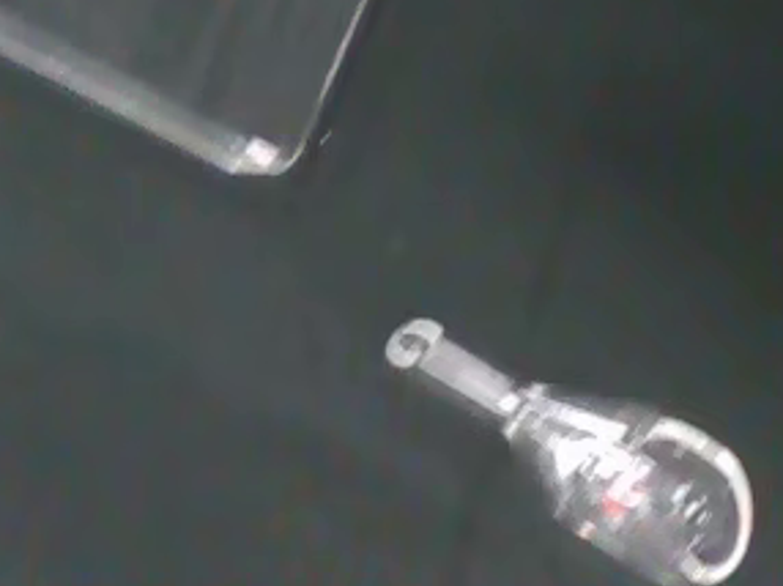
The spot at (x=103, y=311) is 0.000 meters above the tabletop.
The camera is 0.382 meters above the tabletop.
